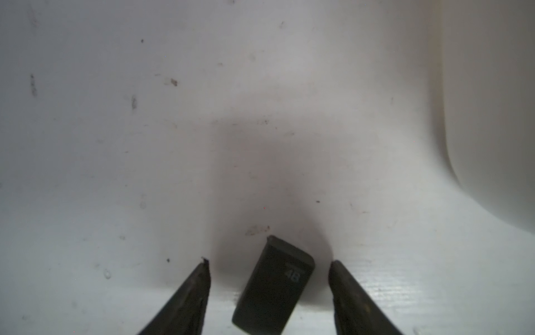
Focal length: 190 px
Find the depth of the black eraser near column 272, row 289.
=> The camera is 9.2 centimetres from the black eraser near column 272, row 289.
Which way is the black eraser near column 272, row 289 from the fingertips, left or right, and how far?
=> It's 0.3 centimetres right.
